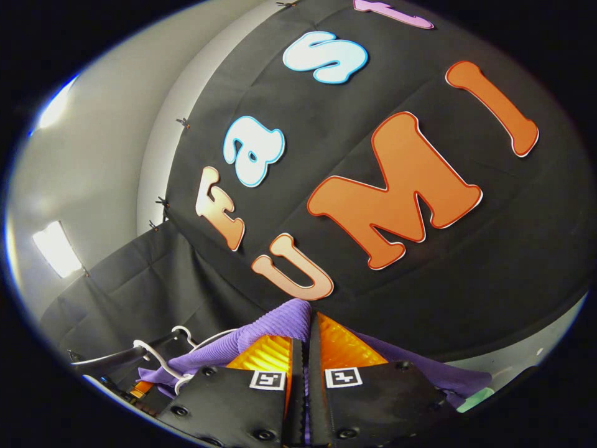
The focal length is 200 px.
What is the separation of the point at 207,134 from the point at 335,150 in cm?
56.8

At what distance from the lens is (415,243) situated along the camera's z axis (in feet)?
1.434

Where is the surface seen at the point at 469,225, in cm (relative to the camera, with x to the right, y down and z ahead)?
(41.3, 0.0, 35.2)

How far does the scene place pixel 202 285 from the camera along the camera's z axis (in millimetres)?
1023

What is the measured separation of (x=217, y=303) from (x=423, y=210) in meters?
1.118

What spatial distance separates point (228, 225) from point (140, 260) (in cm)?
71.5

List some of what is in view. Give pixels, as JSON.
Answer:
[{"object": "hanger hook", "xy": [162, 362]}, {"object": "rail", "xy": [114, 361]}]

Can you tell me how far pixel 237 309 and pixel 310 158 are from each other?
96.4cm

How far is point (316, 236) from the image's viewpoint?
0.562 meters

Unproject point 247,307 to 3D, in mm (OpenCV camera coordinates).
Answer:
(-284, 516, 982)

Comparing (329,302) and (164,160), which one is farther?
(164,160)

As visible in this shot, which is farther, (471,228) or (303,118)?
(303,118)

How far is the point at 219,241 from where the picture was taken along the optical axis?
847mm

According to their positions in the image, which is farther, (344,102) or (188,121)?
(188,121)

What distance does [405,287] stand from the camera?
19.66 inches

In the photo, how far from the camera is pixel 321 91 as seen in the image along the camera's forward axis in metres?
0.411

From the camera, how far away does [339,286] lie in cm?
60.3

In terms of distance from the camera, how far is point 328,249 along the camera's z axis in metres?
0.561
